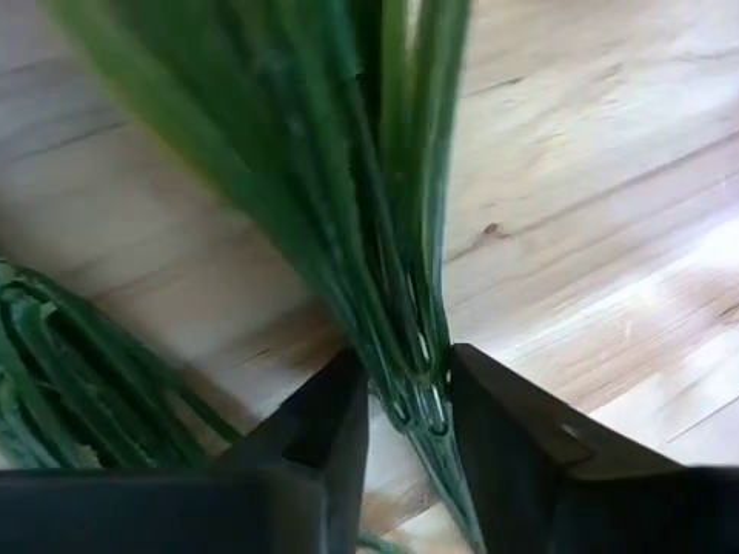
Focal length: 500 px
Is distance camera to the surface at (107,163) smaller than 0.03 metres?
no
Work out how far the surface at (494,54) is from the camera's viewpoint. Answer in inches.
3.4 inches
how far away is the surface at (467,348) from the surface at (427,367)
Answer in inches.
0.4 inches
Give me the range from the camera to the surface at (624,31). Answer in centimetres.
9.7 centimetres
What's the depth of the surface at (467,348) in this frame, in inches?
4.0 inches
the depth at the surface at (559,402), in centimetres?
7.7 centimetres
